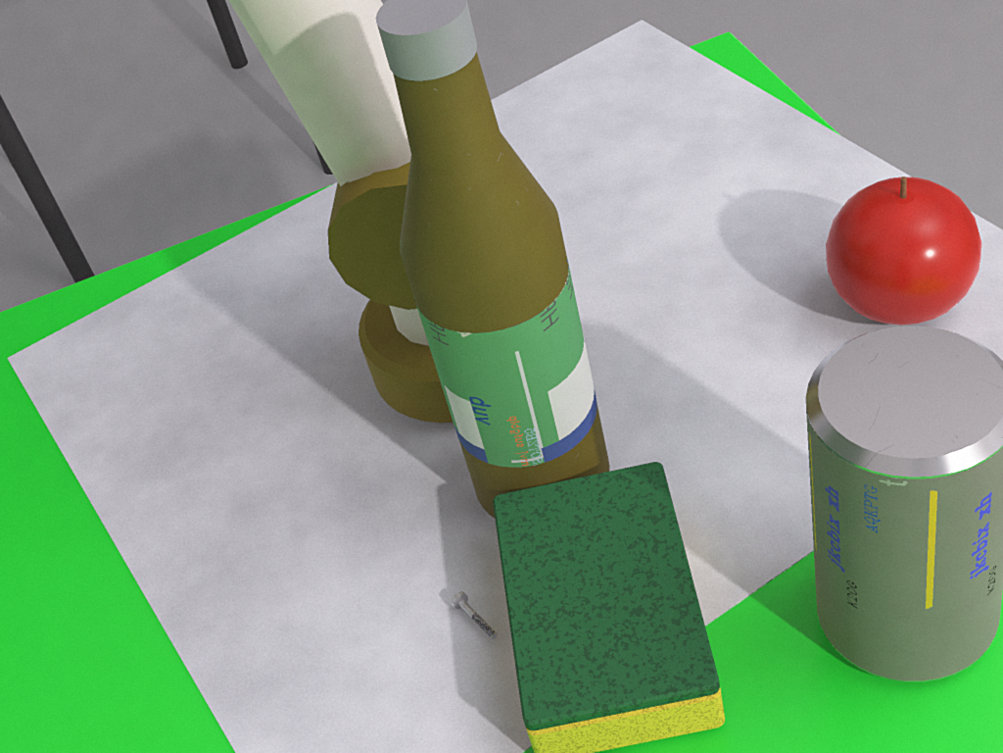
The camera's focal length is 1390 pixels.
- For this image, determine the depth of the bolt at (463, 604). [millimeters] Number only.
= 561
- If you measured from the camera, would the can at (908, 500) or the sponge at (604, 614) be closer?
= can
- Let me know the depth of the bottle at (487, 267). [millimeters] Number only.
= 489
